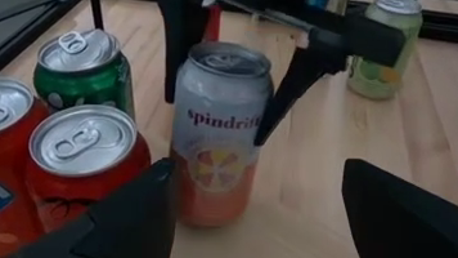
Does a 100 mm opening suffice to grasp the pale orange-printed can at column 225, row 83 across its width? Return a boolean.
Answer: true
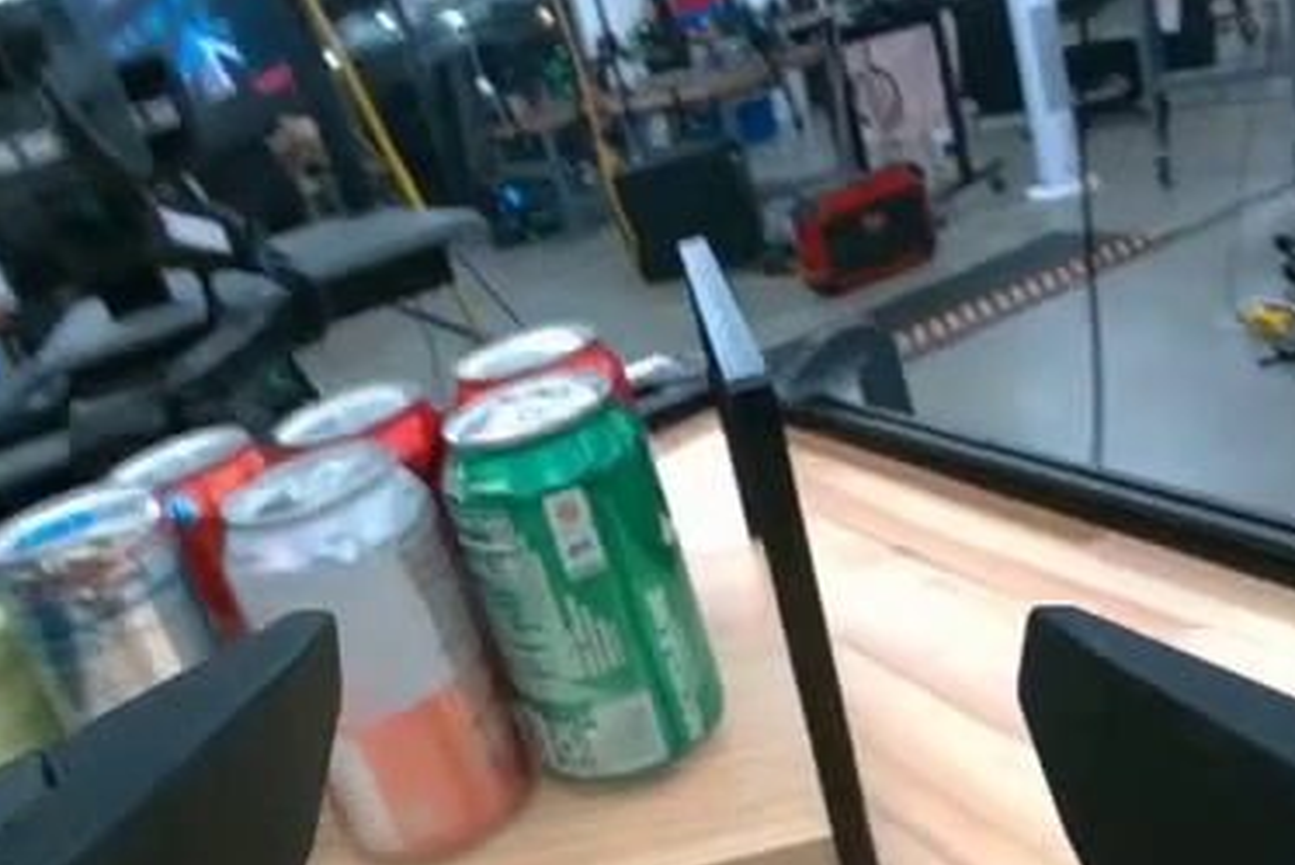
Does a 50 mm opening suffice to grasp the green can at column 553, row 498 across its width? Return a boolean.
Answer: false
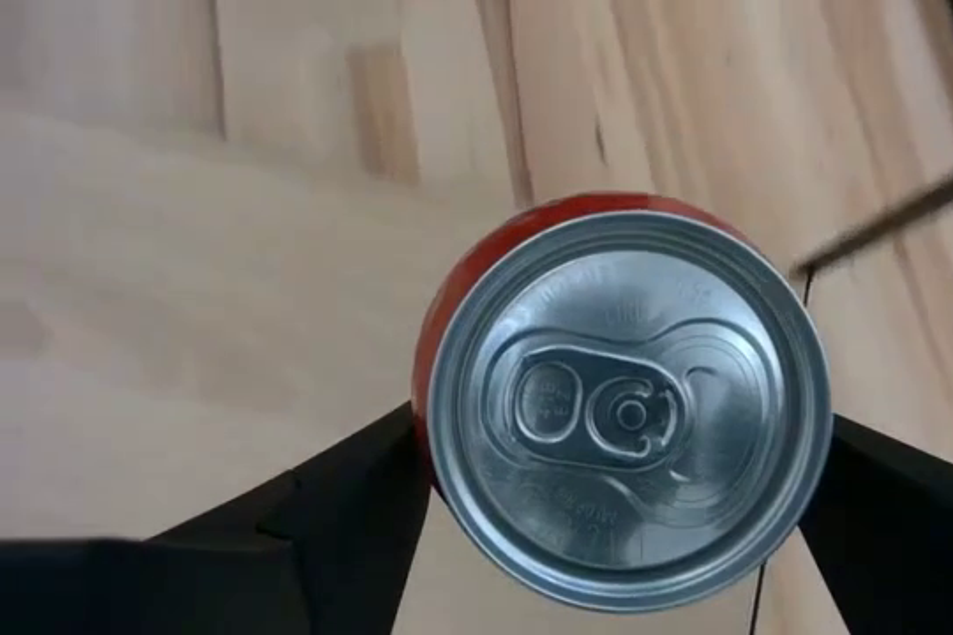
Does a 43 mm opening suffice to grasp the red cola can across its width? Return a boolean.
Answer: false
